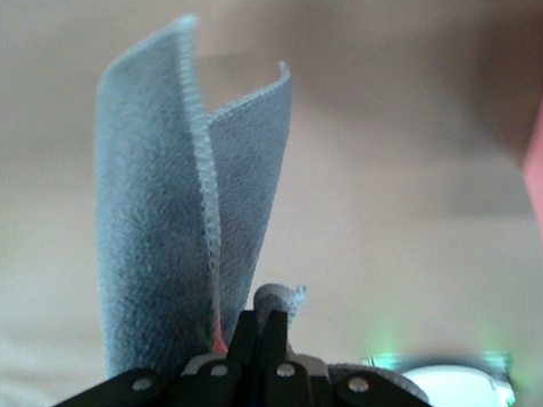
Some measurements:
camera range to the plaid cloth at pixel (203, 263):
plaid cloth not found
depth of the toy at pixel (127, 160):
not in this picture
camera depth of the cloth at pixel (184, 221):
6.7 inches
